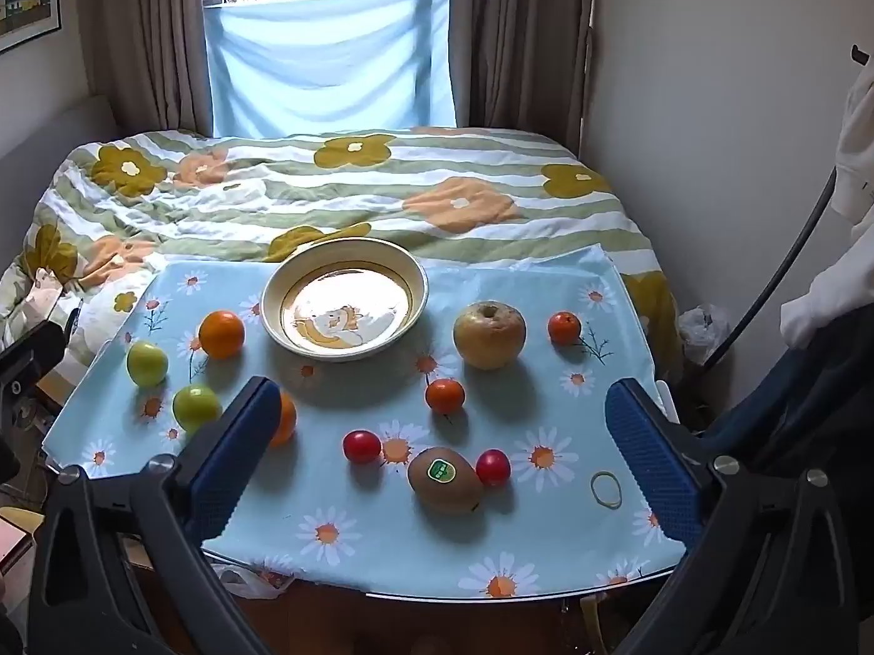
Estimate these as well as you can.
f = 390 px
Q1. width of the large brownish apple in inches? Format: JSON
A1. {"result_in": 2.8}

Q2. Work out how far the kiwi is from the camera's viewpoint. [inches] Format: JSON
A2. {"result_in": 10.5}

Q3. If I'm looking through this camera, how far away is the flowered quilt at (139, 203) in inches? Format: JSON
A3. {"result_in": 37.6}

